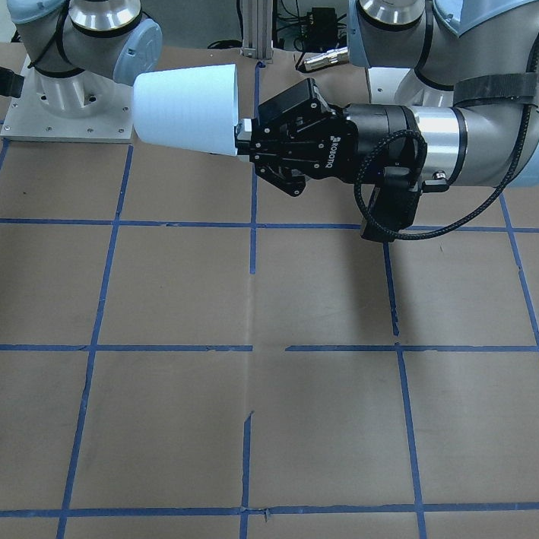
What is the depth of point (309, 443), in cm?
78.4
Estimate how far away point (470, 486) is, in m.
0.765
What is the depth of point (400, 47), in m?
0.942
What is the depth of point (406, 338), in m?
0.872
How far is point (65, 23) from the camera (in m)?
0.888
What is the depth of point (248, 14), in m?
1.099
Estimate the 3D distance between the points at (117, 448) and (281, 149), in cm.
52.5
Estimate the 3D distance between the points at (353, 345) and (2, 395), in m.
0.545
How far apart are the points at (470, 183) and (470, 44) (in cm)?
13.1
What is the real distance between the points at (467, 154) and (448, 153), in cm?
1.9
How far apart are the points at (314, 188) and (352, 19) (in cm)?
30.5
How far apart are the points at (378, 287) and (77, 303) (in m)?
0.506
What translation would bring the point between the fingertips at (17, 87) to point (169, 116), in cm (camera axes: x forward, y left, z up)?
-4.5, -14.7, -4.0
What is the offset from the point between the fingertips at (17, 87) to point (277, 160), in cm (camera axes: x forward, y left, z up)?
2.3, -23.4, -6.2
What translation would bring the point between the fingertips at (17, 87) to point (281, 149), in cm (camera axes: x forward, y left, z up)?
1.0, -23.8, -5.4
